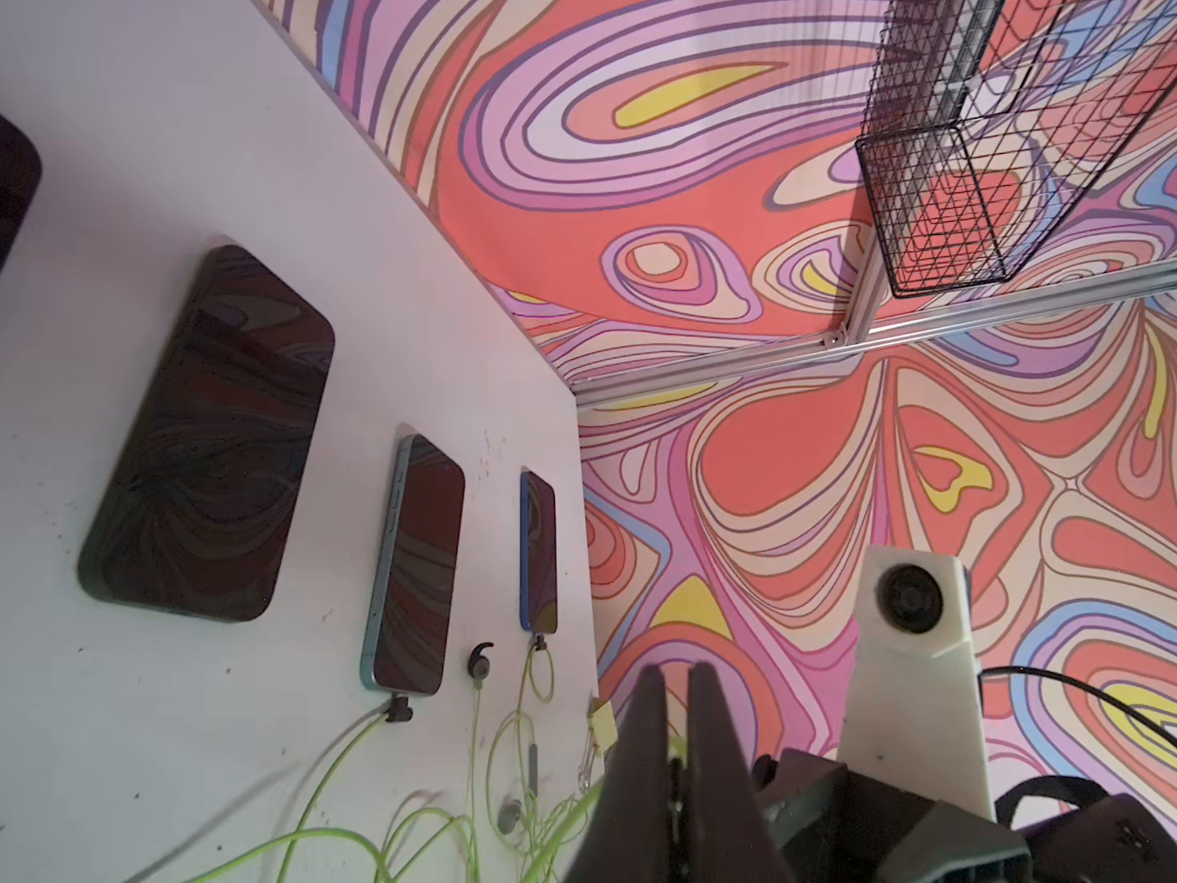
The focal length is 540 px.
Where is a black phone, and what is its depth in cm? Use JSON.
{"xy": [188, 534], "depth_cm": 20.4}
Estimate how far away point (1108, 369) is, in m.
0.785
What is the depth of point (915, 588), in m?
0.198
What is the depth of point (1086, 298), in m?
0.821
